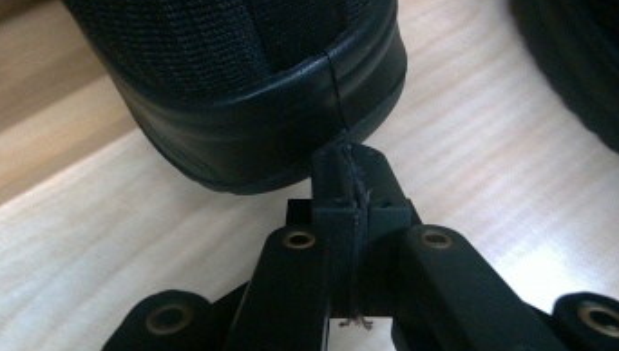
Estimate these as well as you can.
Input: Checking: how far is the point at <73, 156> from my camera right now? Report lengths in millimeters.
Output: 142 millimeters
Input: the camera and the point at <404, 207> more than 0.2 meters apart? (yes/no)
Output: no
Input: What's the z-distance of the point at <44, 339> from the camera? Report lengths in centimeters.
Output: 12.5 centimeters
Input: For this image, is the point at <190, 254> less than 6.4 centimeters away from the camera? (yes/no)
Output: no
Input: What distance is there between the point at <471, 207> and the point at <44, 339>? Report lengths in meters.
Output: 0.144 meters
